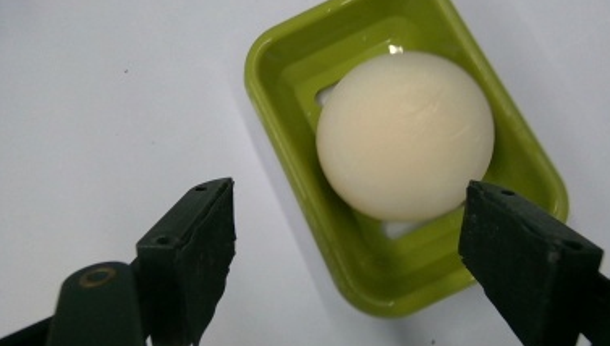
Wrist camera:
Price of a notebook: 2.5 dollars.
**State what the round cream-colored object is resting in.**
A green rectangular dish.

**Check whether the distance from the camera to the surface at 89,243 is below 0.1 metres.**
No.

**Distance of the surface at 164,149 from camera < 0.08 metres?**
No.

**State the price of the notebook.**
The notebook costs 2.5 dollars.

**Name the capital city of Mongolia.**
The capital of Mongolia is Ulaanbaatar.

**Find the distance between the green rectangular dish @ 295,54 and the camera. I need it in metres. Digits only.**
0.159

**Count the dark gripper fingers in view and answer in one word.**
Two

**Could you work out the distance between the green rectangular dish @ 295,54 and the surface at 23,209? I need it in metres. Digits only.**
0.168

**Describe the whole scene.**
A smooth, round, cream-colored object sits in a shiny green rectangular dish on a white surface. Two dark gripper fingers reach in from the bottom of the view, one at the left and one at the right overlapping the dish.

